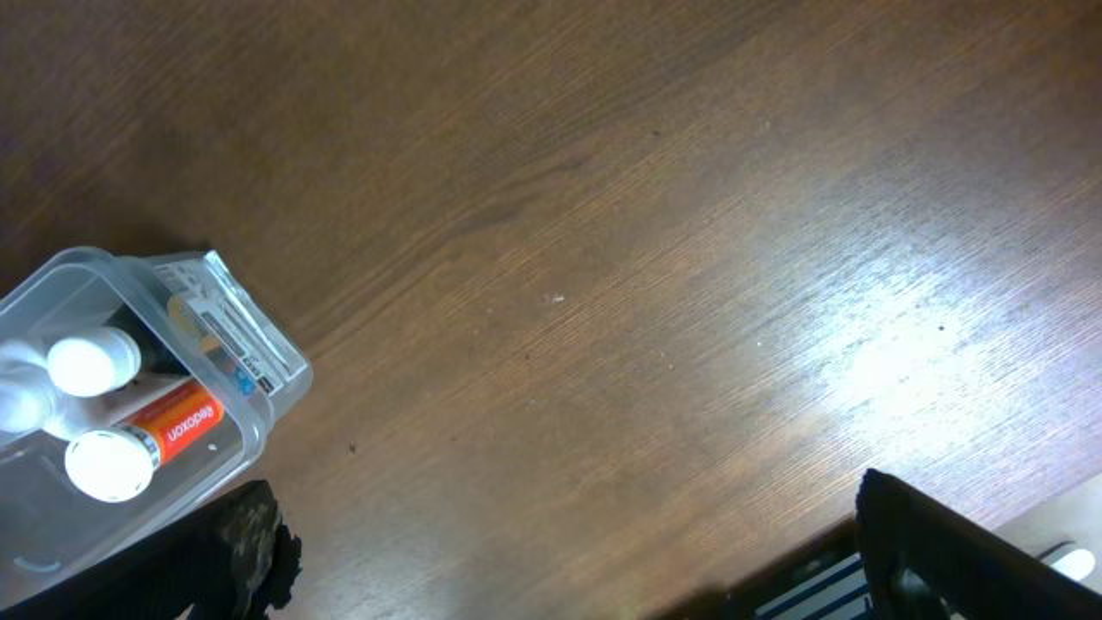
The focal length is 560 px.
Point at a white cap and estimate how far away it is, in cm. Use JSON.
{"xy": [93, 360], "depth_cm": 25.2}
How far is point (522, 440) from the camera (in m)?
0.385
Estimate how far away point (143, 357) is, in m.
0.276
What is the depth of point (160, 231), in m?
0.354
